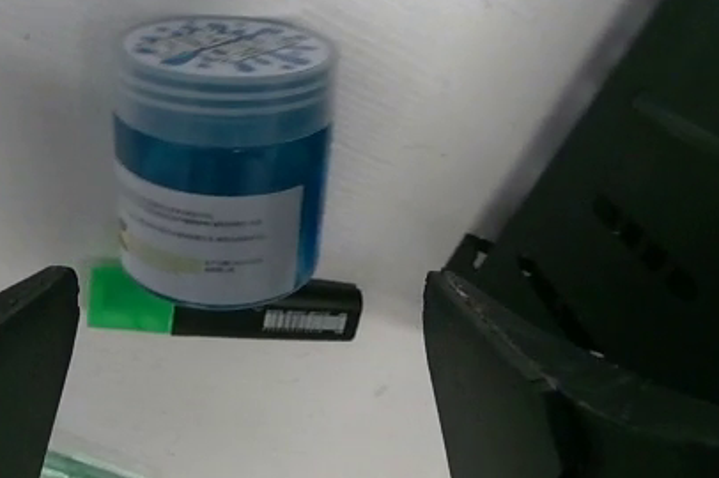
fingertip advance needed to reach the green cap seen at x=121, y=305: 54 mm.
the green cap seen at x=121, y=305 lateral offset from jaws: 51 mm left.
